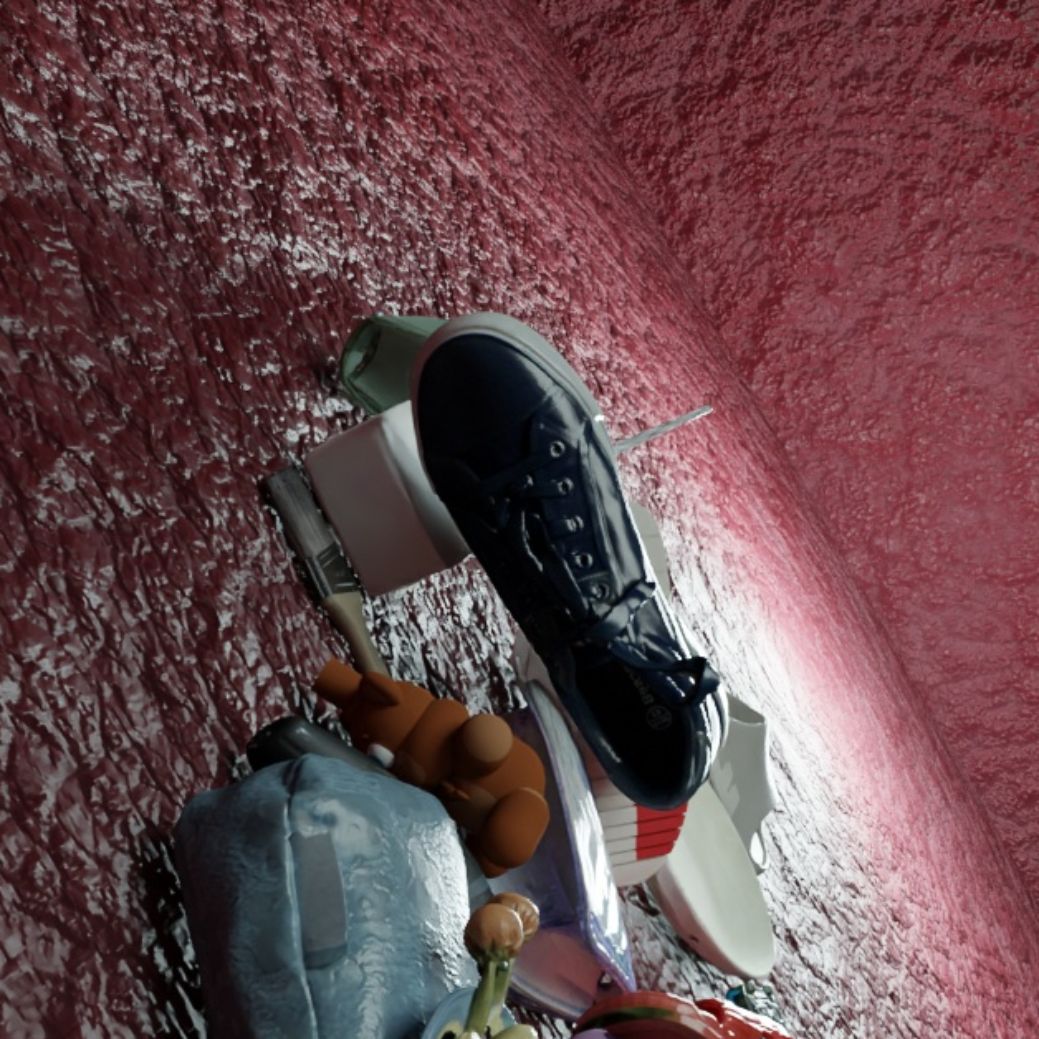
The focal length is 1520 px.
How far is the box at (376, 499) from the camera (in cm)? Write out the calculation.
Edges: (355, 426), (420, 581)
Physical size parallel to the image plane ≈ 9.8 cm
Size in the image = √((420 − 355)² + (581 − 426)²) = 168 px
Depth = focal length × physical size ÷ size in the image = 1520 × 9.8 ÷ 168 = 88.7 cm
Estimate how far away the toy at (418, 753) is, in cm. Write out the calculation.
Edges: (328, 661), (527, 861)
Physical size parallel to the image plane ≈ 13.4 cm
Size in the image = √((527 − 328)² + (861 − 661)²) = 282 px
Depth = focal length × physical size ÷ size in the image = 1520 × 13.4 ÷ 282 = 72.2 cm
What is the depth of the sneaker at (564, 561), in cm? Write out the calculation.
Edges: (441, 326), (708, 775)
Physical size parallel to the image plane ≈ 27.7 cm
Size in the image = √((708 − 441)² + (775 − 326)²) = 522 px
Depth = focal length × physical size ÷ size in the image = 1520 × 27.7 ÷ 522 = 80.7 cm
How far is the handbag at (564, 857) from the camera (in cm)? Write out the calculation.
Edges: (521, 686), (586, 1011)
Physical size parallel to the image plane ≈ 17.6 cm
Size in the image = √((586 − 521)² + (1011 − 686)²) = 331 px
Depth = focal length × physical size ÷ size in the image = 1520 × 17.6 ÷ 331 = 80.8 cm
